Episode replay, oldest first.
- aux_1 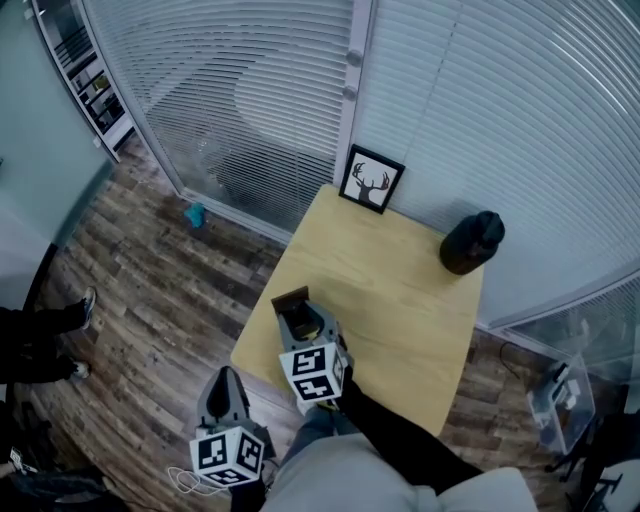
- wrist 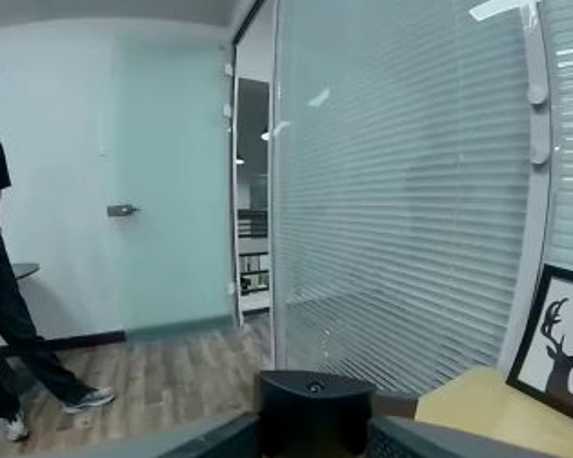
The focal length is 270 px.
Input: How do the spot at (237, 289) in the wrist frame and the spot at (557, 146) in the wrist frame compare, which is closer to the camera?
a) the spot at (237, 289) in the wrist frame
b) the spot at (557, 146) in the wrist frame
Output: b
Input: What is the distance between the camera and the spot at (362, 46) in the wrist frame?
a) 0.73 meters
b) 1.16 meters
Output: a
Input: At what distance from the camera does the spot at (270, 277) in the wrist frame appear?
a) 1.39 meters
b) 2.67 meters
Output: a
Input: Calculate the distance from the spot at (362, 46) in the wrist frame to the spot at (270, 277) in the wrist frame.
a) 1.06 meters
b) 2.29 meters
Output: a
